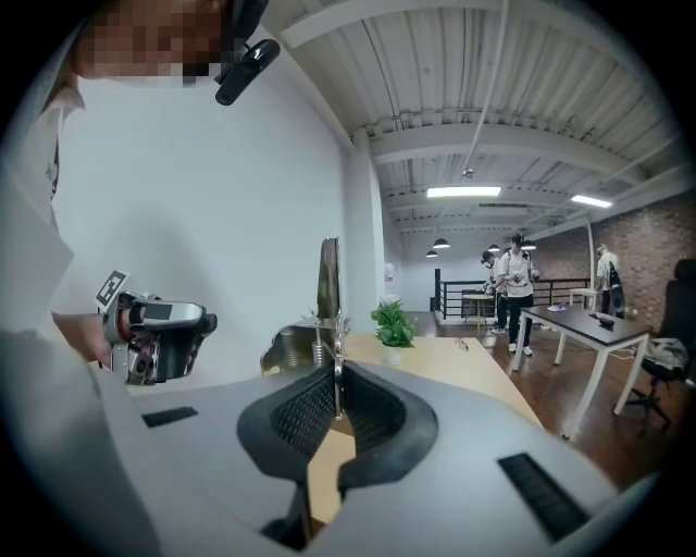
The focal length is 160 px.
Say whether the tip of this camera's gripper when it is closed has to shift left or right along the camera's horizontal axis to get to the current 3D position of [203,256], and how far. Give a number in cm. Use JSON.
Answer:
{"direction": "left", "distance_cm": 47.8}

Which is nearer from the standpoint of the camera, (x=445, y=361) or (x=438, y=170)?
(x=445, y=361)

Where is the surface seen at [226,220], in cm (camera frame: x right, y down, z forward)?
(-45.4, -23.4, 53.6)

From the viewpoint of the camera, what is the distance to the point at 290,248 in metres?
0.888

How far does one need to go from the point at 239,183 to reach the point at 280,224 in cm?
28.6

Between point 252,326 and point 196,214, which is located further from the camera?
point 252,326

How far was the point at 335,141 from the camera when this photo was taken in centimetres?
139.5

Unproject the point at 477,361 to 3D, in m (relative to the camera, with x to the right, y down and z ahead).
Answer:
(0.606, 0.368, 0.581)

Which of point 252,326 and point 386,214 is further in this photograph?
point 386,214

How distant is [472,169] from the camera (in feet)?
6.961

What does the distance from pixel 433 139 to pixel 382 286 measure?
1871mm

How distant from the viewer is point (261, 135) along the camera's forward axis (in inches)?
24.53

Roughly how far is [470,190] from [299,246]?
2.625m

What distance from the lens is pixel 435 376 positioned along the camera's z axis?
1.814 ft

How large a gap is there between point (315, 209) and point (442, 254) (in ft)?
16.045

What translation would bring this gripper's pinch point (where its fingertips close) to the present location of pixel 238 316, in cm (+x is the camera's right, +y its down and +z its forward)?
(-41.9, 9.0, 48.3)

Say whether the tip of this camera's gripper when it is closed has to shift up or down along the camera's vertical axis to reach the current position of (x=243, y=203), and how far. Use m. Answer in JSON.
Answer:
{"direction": "up", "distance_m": 0.378}

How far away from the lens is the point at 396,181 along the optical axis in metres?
2.880

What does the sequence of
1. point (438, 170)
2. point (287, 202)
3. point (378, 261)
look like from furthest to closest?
point (438, 170), point (378, 261), point (287, 202)

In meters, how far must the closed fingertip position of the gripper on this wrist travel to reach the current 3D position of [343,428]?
0.403

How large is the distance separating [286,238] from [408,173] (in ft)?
9.381

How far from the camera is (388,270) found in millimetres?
2310

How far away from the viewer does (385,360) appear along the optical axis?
69.4cm

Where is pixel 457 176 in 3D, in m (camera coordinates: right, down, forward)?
(2.151, -1.983, 2.466)

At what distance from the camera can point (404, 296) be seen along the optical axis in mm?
5193

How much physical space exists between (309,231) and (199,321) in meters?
0.964

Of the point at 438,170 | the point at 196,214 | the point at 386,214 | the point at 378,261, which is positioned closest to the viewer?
the point at 196,214
